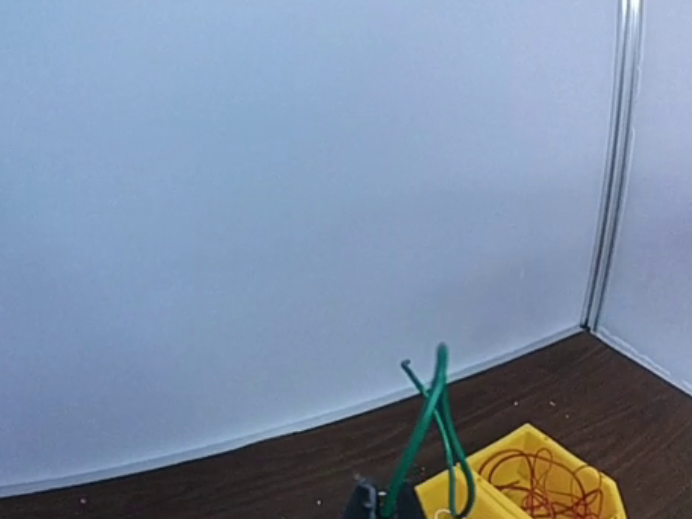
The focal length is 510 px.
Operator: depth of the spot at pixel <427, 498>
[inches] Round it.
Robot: roughly 20 in
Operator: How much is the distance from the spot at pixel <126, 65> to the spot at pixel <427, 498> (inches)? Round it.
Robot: roughly 22 in
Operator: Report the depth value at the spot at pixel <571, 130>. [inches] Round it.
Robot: roughly 30 in
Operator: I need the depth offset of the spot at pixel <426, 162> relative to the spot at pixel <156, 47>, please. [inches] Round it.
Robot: roughly 7 in
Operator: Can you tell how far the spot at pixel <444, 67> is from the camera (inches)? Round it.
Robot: roughly 25 in
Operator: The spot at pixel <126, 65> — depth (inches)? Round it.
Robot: roughly 19 in
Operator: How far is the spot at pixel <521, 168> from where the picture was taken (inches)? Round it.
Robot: roughly 30 in
